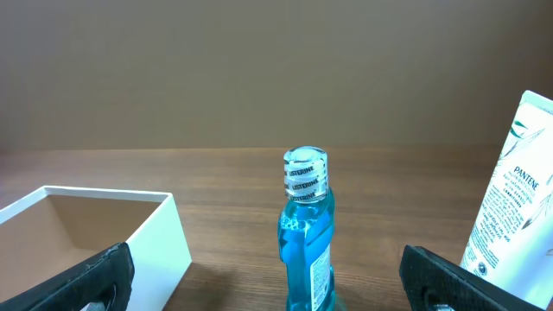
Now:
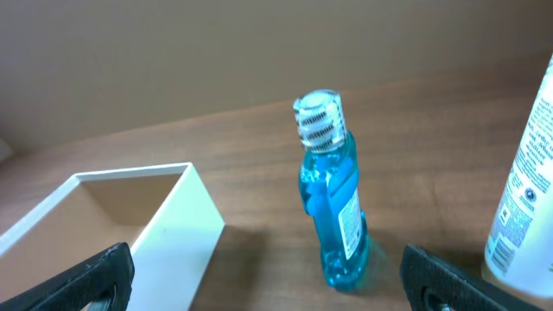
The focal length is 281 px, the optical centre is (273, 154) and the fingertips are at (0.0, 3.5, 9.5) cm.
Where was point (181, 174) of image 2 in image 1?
[159, 203]
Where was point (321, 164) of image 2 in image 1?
[301, 214]
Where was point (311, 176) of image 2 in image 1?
[291, 224]
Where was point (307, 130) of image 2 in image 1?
[293, 181]
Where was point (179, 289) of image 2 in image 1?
out of view
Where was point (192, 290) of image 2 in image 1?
out of view
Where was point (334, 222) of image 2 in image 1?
[306, 272]
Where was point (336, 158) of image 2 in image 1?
[315, 211]
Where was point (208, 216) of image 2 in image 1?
[178, 250]
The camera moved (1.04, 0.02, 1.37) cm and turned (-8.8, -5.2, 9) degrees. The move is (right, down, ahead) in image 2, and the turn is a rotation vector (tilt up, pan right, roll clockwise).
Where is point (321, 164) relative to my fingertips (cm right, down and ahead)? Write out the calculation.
Same point in image 1: (301, 214)
Lens distortion: small
Corrected for the turn = (301, 214) rotated by (8.8, 5.2, -9) degrees = (332, 164)
Disparity in x = 332 - 321 = 11 px
Pixels from centre = 332 - 273 = 59 px
Depth = (focal length * move right - pixels from centre * move ahead) / disparity = (281 * 1.04 - 59 * 1.37) / 11 = (292.24 - 80.83) / 11 = 211.41 / 11 = 19.2 cm
Right of the camera = (x - centre x) * depth / focal length = (321 - 273) * 19.2 / 281 = 3.3 cm
Down from the camera = (y - centre y) * depth / focal length = (164 - 154) * 19.2 / 281 = 0.7 cm
From the fingertips = (right, down, depth) - fingertips = (3.3, 0.7, 19.2) - (0.0, 3.5, 9.5) = (3.3, -2.8, 9.7) cm
Would the fingertips close on that exact spot? no
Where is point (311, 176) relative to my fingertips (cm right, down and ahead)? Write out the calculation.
Same point in image 1: (291, 224)
Lens distortion: small
Corrected for the turn = (291, 224) rotated by (8.8, 5.2, -9) degrees = (323, 175)
Disparity in x = 323 - 311 = 12 px
Pixels from centre = 323 - 273 = 50 px
Depth = (focal length * move right - pixels from centre * move ahead) / disparity = (281 * 1.04 - 50 * 1.37) / 12 = (292.24 - 68.5) / 12 = 223.74 / 12 = 18.6 cm
Right of the camera = (x - centre x) * depth / focal length = (311 - 273) * 18.6 / 281 = 2.5 cm
Down from the camera = (y - centre y) * depth / focal length = (176 - 154) * 18.6 / 281 = 1.5 cm
From the fingertips = (right, down, depth) - fingertips = (2.5, 1.5, 18.6) - (0.0, 3.5, 9.5) = (2.5, -2.0, 9.1) cm
Would the fingertips close on that exact spot? no
